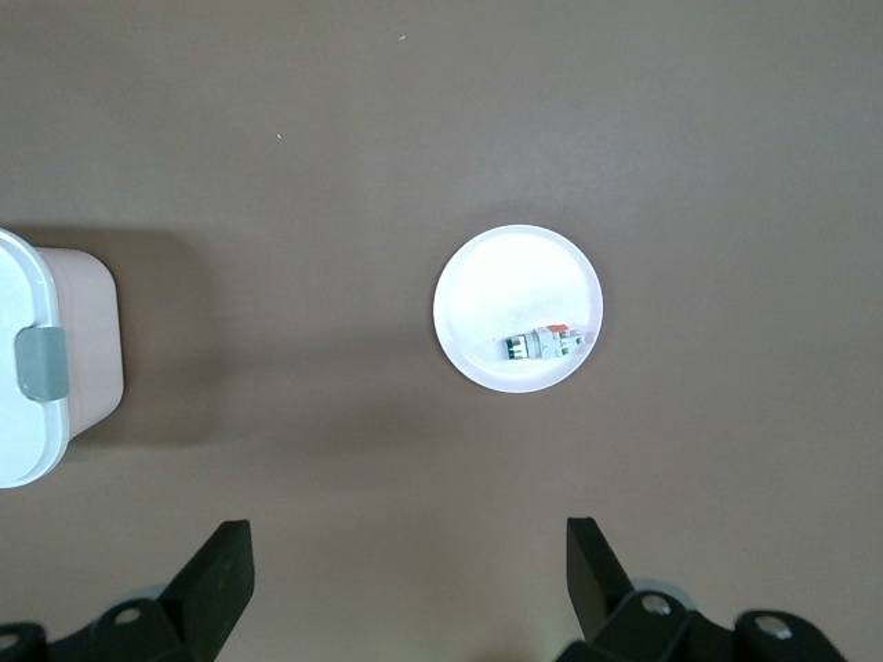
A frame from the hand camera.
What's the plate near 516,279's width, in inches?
It measures about 7.3 inches.
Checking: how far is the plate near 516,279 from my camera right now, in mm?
It's roughly 593 millimeters from the lens.
